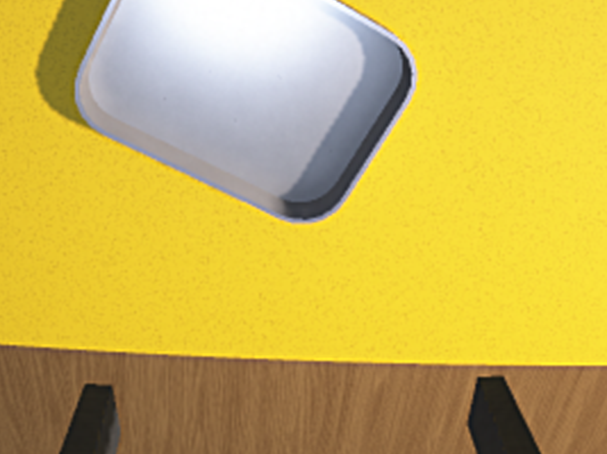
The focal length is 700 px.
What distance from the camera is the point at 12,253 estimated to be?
0.42 m

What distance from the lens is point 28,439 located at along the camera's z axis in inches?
50.29

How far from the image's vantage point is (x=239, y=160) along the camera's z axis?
1.324 feet

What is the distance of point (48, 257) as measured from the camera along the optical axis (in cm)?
42.5

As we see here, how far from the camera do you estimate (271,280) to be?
1.458ft

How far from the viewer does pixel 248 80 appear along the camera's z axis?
1.257 ft

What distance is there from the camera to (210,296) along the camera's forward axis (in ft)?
1.46
